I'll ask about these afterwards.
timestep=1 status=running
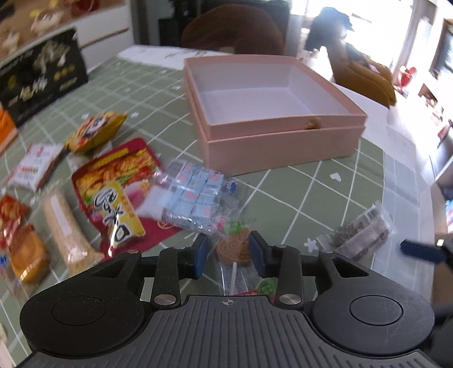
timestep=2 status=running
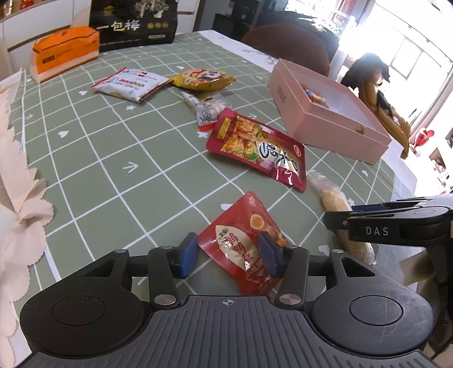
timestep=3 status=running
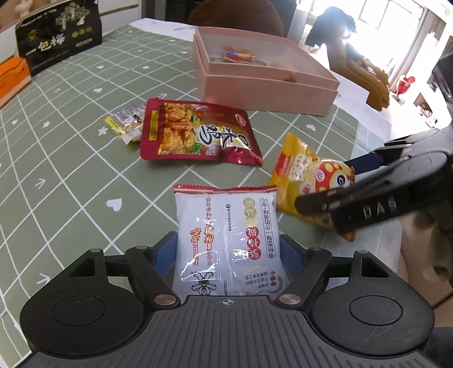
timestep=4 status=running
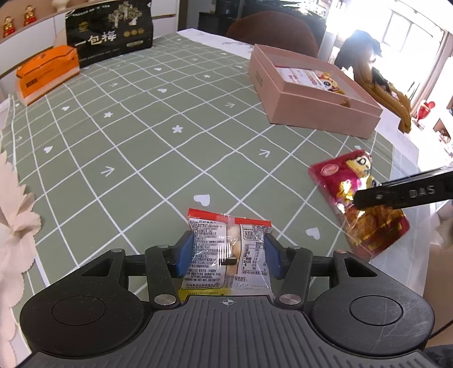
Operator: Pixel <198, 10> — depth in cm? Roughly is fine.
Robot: 215cm
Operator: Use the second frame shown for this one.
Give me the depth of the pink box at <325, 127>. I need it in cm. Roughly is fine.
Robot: 27cm
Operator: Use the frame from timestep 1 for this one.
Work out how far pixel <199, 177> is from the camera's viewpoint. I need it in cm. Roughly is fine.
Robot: 19cm
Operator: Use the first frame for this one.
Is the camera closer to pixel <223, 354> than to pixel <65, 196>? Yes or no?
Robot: Yes
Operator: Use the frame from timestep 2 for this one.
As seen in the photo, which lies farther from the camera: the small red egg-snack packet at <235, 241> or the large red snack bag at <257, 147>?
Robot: The large red snack bag
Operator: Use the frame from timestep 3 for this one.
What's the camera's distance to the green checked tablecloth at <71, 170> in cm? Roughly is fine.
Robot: 18cm
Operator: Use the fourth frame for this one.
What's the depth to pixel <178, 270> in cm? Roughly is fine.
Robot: 9cm
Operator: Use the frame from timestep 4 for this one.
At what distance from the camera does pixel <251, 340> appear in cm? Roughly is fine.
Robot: 4cm
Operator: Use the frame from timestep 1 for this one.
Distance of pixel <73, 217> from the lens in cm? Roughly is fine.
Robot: 16cm
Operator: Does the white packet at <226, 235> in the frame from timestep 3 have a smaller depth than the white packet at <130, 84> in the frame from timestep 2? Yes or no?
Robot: Yes
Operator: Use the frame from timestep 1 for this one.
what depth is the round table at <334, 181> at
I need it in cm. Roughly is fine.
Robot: 22cm
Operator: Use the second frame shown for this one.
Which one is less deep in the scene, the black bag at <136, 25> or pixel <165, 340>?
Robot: Pixel <165, 340>
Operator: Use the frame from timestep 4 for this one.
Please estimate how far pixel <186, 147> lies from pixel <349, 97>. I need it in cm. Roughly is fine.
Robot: 24cm
